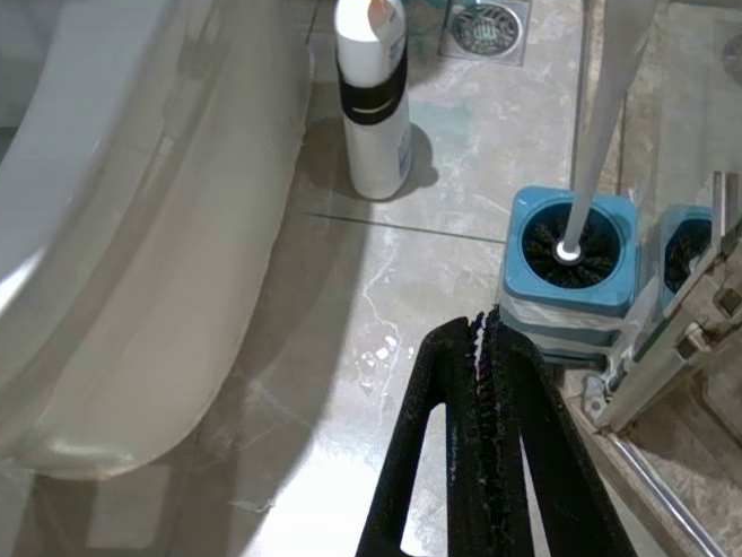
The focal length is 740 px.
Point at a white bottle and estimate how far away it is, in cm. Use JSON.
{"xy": [367, 9], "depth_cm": 56.4}
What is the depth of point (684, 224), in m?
0.47
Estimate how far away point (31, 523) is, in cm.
67.5
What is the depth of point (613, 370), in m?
0.65
